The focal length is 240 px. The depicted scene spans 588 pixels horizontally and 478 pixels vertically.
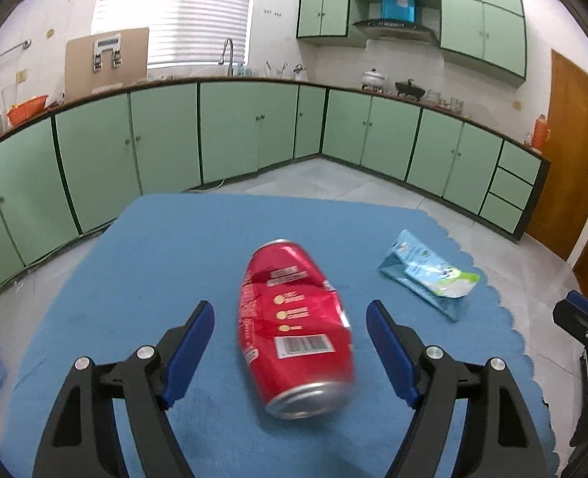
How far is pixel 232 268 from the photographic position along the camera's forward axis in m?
0.257

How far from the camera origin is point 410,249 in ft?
0.855

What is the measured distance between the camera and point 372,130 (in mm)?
1963

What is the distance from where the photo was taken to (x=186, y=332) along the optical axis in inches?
3.12

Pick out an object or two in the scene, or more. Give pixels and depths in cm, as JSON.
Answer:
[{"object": "flattened light-blue carton", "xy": [427, 279], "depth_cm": 23.8}, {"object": "dented red can", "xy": [294, 324], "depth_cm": 15.6}, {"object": "blue mat", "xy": [151, 269], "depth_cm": 24.2}]

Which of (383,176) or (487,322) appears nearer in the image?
(487,322)

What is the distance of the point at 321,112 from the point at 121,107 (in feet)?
5.982

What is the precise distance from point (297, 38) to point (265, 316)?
2986 millimetres

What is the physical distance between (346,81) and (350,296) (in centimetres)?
291.4

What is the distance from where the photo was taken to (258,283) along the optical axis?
19.4cm

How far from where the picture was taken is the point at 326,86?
6.639 ft

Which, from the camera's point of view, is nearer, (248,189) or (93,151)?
(93,151)

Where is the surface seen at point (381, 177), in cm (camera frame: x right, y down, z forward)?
(81.5, -57.9, 211.5)

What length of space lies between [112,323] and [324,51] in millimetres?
3275

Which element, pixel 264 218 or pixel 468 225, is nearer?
pixel 264 218

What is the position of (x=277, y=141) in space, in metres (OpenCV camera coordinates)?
(-0.133, -0.809, 1.901)

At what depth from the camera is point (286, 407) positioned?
11.0 cm

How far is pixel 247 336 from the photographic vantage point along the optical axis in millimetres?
152
